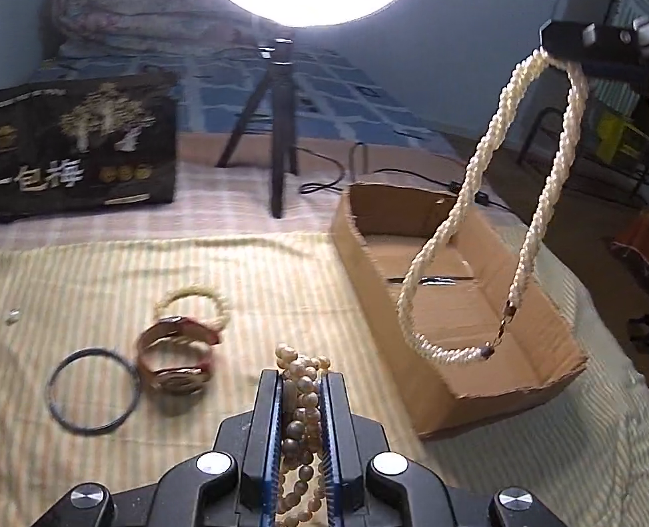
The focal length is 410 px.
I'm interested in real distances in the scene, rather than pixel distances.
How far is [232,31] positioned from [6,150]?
0.883 metres

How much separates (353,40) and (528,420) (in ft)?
5.531

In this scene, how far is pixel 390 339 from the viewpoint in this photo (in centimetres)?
31.9

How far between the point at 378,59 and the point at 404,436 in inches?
69.50

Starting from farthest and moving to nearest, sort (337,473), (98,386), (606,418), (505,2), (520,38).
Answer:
1. (520,38)
2. (505,2)
3. (606,418)
4. (98,386)
5. (337,473)

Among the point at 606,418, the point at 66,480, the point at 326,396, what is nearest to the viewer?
the point at 326,396

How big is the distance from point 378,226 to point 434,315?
128 mm

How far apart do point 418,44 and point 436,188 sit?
1407 mm

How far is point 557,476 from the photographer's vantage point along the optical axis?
0.278 metres

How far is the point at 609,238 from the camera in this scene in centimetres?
162.1

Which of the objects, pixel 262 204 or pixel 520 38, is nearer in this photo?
pixel 262 204

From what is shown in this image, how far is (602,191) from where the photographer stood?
2.111m

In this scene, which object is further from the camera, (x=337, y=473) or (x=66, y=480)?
(x=66, y=480)

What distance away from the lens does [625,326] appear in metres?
1.100

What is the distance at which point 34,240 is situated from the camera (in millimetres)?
337

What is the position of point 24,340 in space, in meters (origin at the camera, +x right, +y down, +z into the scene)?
(-0.234, 0.058, 0.255)

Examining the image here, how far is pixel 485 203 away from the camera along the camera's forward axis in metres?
0.629

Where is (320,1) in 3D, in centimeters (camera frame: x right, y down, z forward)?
(0.0, -27.3, 36.7)

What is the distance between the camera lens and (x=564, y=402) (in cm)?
34.5

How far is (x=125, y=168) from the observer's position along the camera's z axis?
1.260ft

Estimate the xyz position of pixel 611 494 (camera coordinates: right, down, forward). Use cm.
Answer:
(27.0, 20.7, 26.5)

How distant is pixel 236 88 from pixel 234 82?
50 mm

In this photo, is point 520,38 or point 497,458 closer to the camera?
point 497,458
